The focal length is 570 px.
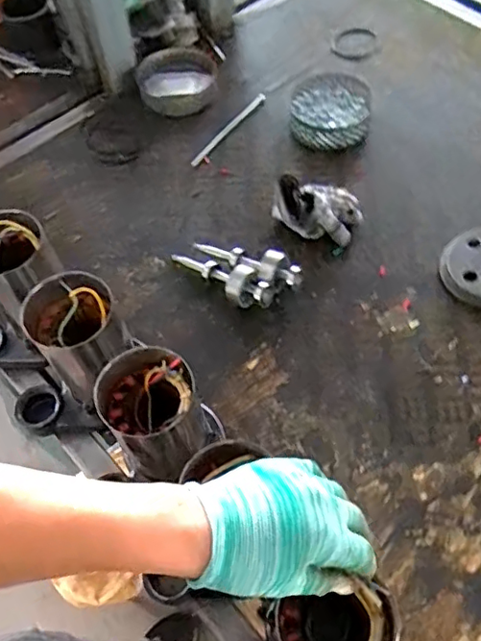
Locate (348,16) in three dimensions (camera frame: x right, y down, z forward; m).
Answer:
(0.199, -0.550, 1.092)

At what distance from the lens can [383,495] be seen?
24.29 inches

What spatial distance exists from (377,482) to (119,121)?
71.0 centimetres

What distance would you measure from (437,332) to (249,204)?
0.344 m

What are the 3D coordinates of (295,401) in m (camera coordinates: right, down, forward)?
(0.068, 0.100, 0.690)

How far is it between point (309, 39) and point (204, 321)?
62.4 centimetres

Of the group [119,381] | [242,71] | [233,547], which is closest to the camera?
[233,547]

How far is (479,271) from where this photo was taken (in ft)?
2.468

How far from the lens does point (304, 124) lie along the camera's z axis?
93.4cm

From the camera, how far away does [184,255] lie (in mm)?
822

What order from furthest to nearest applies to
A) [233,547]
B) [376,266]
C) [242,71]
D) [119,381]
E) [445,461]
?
[242,71] → [376,266] → [445,461] → [119,381] → [233,547]

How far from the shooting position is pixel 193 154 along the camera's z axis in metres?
0.930

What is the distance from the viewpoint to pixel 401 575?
0.571 meters

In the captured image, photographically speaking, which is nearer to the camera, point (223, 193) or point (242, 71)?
point (223, 193)

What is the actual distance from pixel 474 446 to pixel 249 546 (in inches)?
15.44

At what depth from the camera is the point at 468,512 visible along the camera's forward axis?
602 millimetres

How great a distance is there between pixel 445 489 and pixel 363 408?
131 millimetres

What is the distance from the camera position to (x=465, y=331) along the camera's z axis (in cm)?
72.5

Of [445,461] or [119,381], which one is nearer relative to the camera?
[119,381]

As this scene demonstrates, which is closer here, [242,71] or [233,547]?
[233,547]

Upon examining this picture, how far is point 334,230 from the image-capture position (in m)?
0.801

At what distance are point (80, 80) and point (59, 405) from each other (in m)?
0.692

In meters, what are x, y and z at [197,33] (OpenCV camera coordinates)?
(-0.078, -0.521, 1.091)
